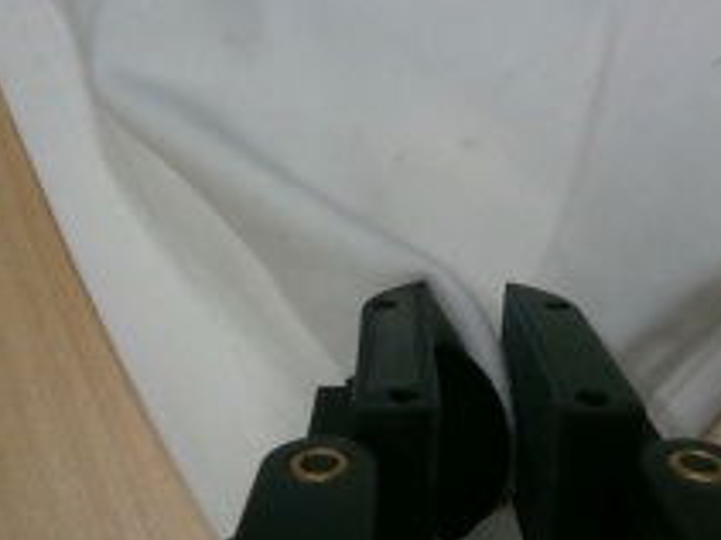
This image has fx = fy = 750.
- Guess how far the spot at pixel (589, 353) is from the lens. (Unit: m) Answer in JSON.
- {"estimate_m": 0.08}
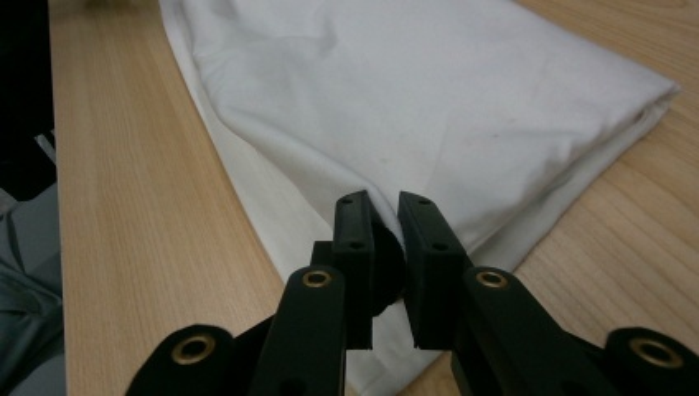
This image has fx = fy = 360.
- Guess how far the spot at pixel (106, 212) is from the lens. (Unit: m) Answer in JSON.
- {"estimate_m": 0.19}
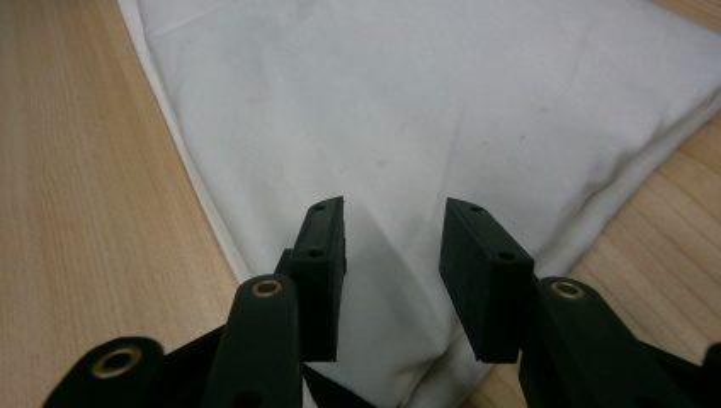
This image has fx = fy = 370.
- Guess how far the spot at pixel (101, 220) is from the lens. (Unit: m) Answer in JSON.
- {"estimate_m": 0.15}
